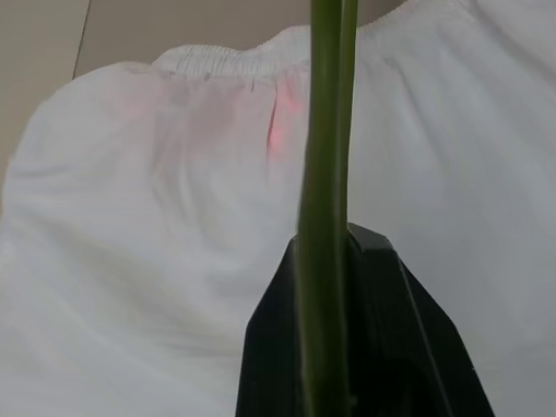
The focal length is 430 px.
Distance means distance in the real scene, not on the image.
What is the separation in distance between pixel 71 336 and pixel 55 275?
0.044 meters

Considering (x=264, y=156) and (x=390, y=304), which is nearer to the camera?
(x=390, y=304)

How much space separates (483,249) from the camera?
206 millimetres

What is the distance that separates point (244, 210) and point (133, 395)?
11.9cm

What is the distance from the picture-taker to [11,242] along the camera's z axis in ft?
0.975

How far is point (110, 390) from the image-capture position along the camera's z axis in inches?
9.32

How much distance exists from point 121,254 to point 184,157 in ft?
0.239

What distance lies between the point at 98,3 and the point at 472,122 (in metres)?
0.374

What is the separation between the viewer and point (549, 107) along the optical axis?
227 mm

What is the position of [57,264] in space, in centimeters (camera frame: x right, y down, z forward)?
(-14.4, 3.7, 28.2)

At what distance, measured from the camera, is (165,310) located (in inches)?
9.74

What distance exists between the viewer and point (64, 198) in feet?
0.966

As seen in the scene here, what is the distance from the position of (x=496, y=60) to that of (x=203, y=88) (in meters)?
0.184

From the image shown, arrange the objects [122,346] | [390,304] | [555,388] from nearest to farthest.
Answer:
[390,304]
[555,388]
[122,346]

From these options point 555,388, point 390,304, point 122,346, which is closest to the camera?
point 390,304

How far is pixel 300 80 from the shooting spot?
0.886ft

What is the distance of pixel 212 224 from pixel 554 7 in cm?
22.7

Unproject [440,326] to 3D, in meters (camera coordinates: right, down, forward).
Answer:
(0.025, 0.018, 0.064)

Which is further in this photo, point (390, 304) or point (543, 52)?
point (543, 52)

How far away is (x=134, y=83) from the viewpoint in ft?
0.961

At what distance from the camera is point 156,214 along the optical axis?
0.898 ft

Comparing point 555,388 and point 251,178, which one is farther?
point 251,178

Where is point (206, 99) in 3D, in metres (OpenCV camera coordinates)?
(-0.047, -0.073, 0.290)
